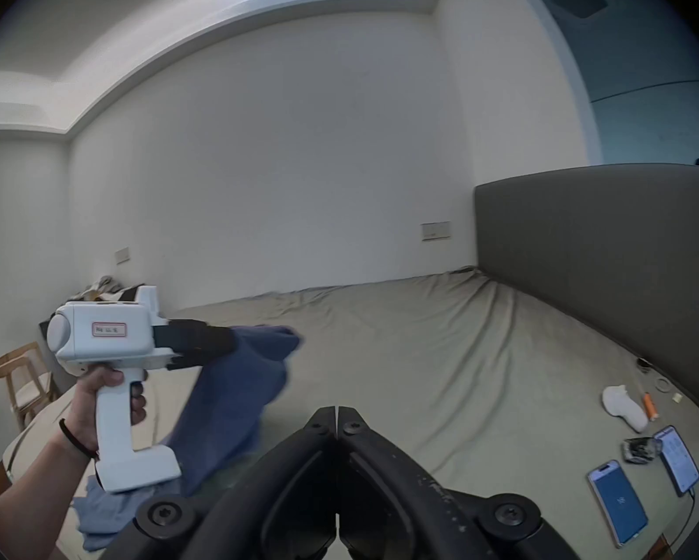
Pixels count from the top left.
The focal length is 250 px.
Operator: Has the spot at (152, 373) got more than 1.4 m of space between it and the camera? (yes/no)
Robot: No.
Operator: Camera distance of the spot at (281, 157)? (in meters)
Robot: 1.28
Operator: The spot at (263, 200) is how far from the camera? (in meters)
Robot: 1.34
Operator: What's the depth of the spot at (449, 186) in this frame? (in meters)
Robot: 1.32
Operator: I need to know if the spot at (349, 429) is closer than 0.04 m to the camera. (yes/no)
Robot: No.
